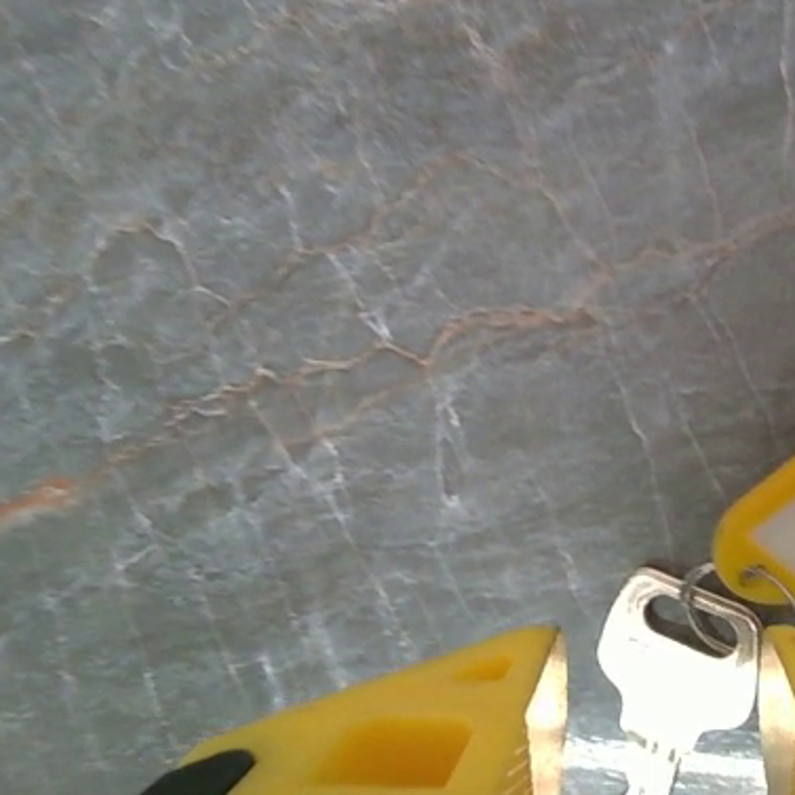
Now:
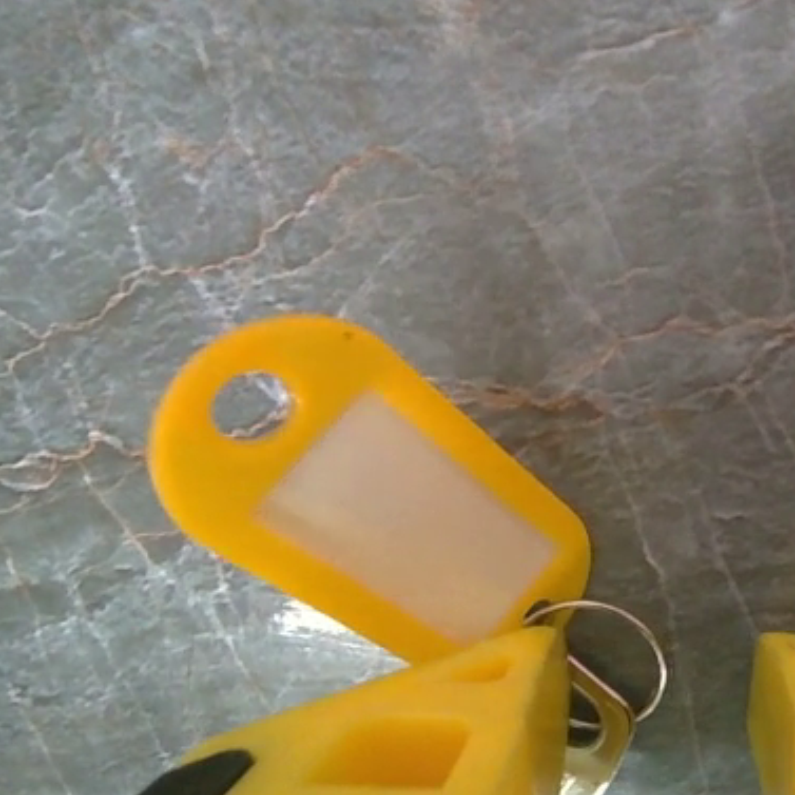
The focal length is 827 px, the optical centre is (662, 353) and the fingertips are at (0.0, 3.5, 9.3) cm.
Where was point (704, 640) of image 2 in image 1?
[678, 490]
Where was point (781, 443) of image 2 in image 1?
[723, 333]
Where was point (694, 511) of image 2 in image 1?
[666, 389]
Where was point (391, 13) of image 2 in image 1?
[458, 69]
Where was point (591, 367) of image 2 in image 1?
[590, 290]
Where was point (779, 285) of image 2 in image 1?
[714, 220]
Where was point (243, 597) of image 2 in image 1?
[352, 484]
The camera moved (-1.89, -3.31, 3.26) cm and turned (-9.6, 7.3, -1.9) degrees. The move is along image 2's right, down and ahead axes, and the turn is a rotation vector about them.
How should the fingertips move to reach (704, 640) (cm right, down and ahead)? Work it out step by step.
Same point in image 1: (678, 490)
Lens distortion: small
With the camera's turn undone = (678, 490) rotated by (9.6, -7.3, 1.9) degrees = (570, 349)
Disparity in y = 349 - 640 = -291 px
Pixels from centre = 349 - 353 = -4 px
Depth = (focal length · move down - pixels from centre · move ahead) / disparity = (827 · (-3.31) - (-4) · 3.26) / (-291) = (-2737.37 - (-13.04)) / (-291) = -2724.33 / (-291) = 9.4 cm
Right of the camera = (x - centre x) · depth / focal length = (704 - 662) · 9.4 / 827 = 0.5 cm
Down from the camera = (y - centre y) · depth / focal length = (640 - 353) · 9.4 / 827 = 3.3 cm
From the fingertips = (right, down, depth) - fingertips = (0.5, 3.3, 9.4) - (0.0, 3.5, 9.3) = (0.5, -0.2, 0.1) cm
Would the fingertips close on that exact spot? yes
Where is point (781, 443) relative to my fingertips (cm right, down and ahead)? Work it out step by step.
Same point in image 1: (723, 333)
Lens distortion: small
With the camera's turn undone = (723, 333) rotated by (9.6, -7.3, 1.9) degrees = (620, 193)
Disparity in y = 193 - 443 = -250 px
Pixels from centre = 193 - 353 = -160 px
Depth = (focal length · move down - pixels from centre · move ahead) / disparity = (827 · (-3.31) - (-160) · 3.26) / (-250) = (-2737.37 - (-521.6)) / (-250) = -2215.77 / (-250) = 8.9 cm
Right of the camera = (x - centre x) · depth / focal length = (781 - 662) · 8.9 / 827 = 1.3 cm
Down from the camera = (y - centre y) · depth / focal length = (443 - 353) · 8.9 / 827 = 1.0 cm
From the fingertips = (right, down, depth) - fingertips = (1.3, 1.0, 8.9) - (0.0, 3.5, 9.3) = (1.3, -2.5, -0.4) cm
Would the fingertips close on that exact spot? no
